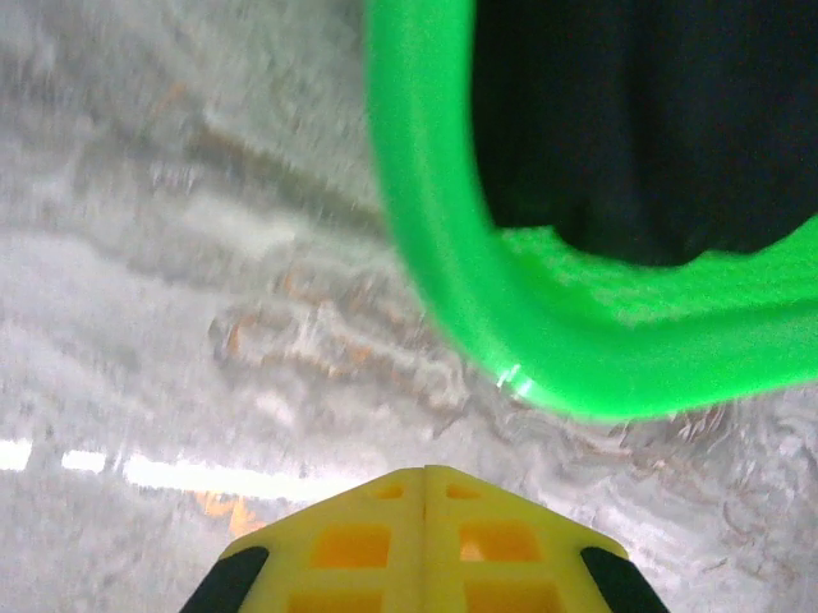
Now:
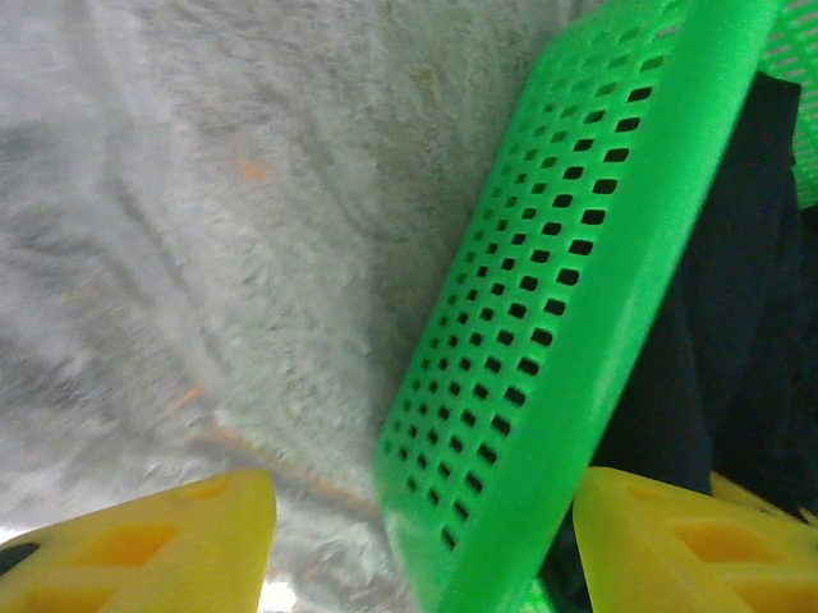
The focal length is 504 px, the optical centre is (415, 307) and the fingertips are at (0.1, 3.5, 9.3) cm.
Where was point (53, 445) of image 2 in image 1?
[53, 147]
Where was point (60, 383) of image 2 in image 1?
[40, 75]
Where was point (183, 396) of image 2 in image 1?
[166, 94]
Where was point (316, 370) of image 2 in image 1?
[300, 61]
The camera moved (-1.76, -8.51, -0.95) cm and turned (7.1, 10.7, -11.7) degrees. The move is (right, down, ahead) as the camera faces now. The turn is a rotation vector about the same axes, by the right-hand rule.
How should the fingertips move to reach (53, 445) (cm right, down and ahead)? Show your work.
Match in image 1: (53, 147)
Lens distortion: small
Without the rotation = (53, 147) rotated by (-7.1, -10.7, 11.7) degrees = (-50, 106)
Shift in y = 106 − 445 = -339 px
Pixels from centre = 106 − 307 = -201 px
Depth = (focal length × move down − pixels from centre × move ahead) / shift = (504 × (-8.51) − (-201) × (-0.95)) / (-339) = (-4289.04 − 190.95) / (-339) = -4479.99 / (-339) = 13.2 cm
Right of the camera = (x − centre x) × depth / focal length = (53 − 415) × 13.2 / 504 = -9.5 cm
Down from the camera = (y − centre y) × depth / focal length = (445 − 307) × 13.2 / 504 = 3.6 cm
Offset = (right, down, depth) − fingertips = (-9.5, 3.6, 13.2) − (0.1, 3.5, 9.3) = (-9.6, 0.1, 3.9) cm
Between the fingers? no
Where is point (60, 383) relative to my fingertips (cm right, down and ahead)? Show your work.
Match in image 1: (40, 75)
Lens distortion: small
Without the rotation = (40, 75) rotated by (-7.1, -10.7, 11.7) degrees = (-41, 30)
Shift in y = 30 − 383 = -353 px
Pixels from centre = 30 − 307 = -277 px
Depth = (focal length × move down − pixels from centre × move ahead) / shift = (504 × (-8.51) − (-277) × (-0.95)) / (-353) = (-4289.04 − 263.15) / (-353) = -4552.19 / (-353) = 12.9 cm
Right of the camera = (x − centre x) × depth / focal length = (60 − 415) × 12.9 / 504 = -9.1 cm
Down from the camera = (y − centre y) × depth / focal length = (383 − 307) × 12.9 / 504 = 1.9 cm
Offset = (right, down, depth) − fingertips = (-9.1, 1.9, 12.9) − (0.1, 3.5, 9.3) = (-9.2, -1.6, 3.6) cm
Between the fingers? no
